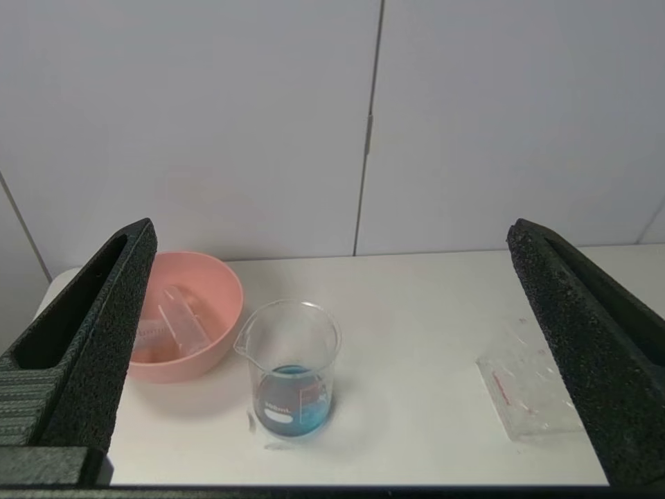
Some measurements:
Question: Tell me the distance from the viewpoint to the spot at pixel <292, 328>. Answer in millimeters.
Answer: 403 millimeters

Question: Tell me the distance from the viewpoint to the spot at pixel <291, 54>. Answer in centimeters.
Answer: 41.8 centimeters

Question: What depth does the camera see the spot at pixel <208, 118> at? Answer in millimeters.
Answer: 447 millimeters

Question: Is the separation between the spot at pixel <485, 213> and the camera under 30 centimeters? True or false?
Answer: false

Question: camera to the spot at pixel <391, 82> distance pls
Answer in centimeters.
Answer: 45.1 centimeters

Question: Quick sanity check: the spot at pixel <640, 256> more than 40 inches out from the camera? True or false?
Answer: false

